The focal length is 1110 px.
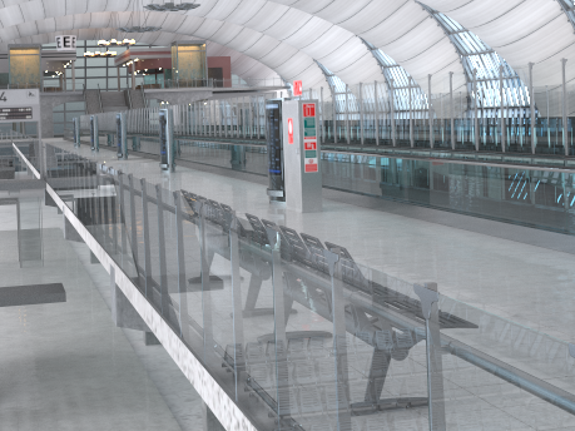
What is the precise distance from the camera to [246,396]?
5999 millimetres

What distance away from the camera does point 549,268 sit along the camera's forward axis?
10836mm

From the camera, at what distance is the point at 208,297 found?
6938mm

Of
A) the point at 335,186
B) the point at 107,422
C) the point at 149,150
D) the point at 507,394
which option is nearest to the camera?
the point at 507,394

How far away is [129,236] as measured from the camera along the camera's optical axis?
11.1m

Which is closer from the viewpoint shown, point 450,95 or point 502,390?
point 502,390

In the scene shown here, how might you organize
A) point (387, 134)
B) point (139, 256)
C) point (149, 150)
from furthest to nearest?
point (149, 150) → point (387, 134) → point (139, 256)

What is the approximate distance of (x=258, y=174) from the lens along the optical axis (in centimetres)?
2616

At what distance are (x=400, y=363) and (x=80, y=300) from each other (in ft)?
127

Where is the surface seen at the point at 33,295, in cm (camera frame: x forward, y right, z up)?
(2410, -546, -169)

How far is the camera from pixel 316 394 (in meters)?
4.63

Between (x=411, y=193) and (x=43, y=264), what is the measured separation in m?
37.4

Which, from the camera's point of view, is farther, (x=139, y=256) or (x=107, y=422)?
(x=107, y=422)

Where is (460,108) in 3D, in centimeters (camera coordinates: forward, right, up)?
(1839, 288, 178)

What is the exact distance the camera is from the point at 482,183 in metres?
14.1

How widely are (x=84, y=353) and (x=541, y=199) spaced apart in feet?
70.7

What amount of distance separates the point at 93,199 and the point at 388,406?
11846mm

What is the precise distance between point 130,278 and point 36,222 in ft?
136

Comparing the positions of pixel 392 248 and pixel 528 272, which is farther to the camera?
pixel 392 248

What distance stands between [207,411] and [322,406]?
1943 centimetres

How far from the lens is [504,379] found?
287 cm

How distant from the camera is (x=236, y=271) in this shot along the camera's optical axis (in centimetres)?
607

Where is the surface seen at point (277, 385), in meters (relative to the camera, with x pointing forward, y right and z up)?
(5.29, -0.05, -0.79)
